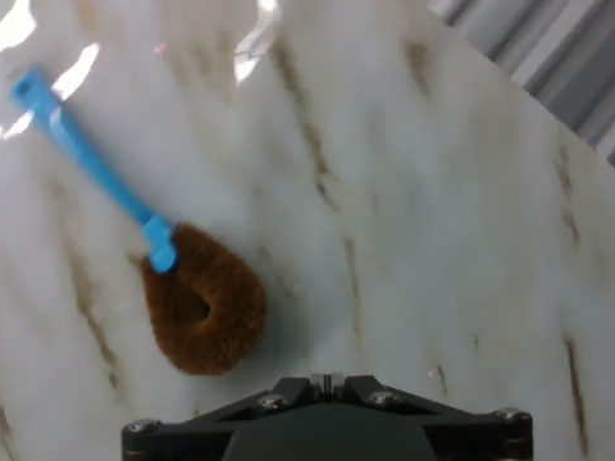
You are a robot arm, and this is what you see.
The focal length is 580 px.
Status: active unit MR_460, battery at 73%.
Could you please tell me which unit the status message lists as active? Unit MR_460
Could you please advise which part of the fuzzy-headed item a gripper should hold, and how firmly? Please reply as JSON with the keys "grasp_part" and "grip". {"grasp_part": "handle", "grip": "gentle but secure"}
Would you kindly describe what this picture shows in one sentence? A blue-handled tool with a fuzzy brown loop-shaped head lies on a pale, glossy surface with brown veining, with part of a dark gripper visible at the bottom edge.
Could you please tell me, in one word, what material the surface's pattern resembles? Marble
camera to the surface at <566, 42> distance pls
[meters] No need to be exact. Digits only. 0.41
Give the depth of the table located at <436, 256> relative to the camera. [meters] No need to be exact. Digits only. 0.42
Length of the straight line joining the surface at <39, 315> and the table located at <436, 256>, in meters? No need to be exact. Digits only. 0.29
